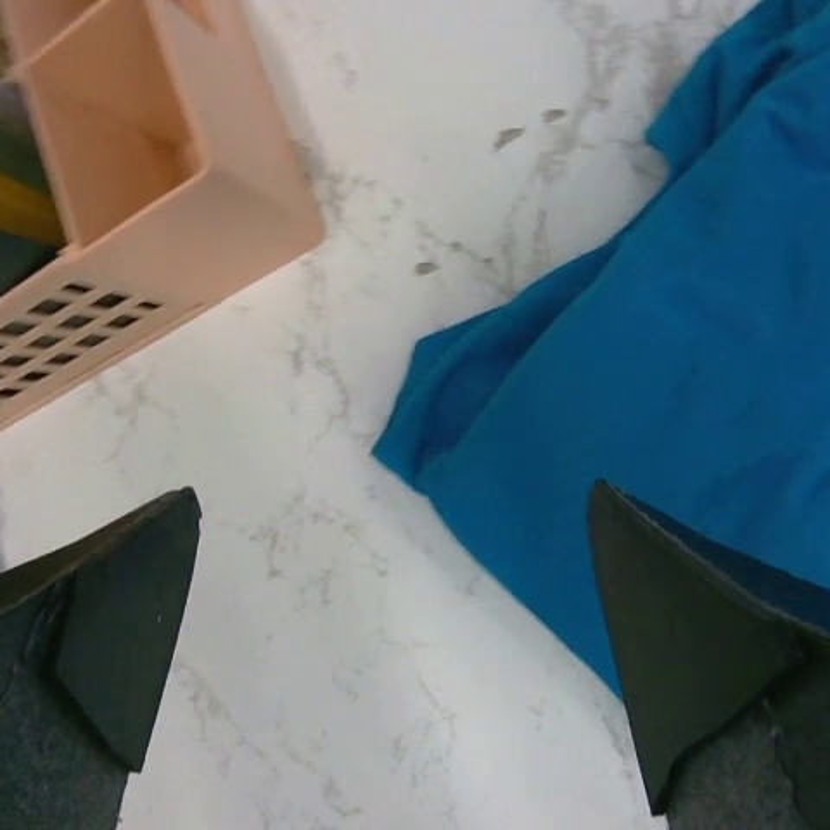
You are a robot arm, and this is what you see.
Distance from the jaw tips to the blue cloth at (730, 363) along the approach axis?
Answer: 0.072 m along the approach axis.
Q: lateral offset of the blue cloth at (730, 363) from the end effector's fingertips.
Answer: It's 0.110 m to the right.
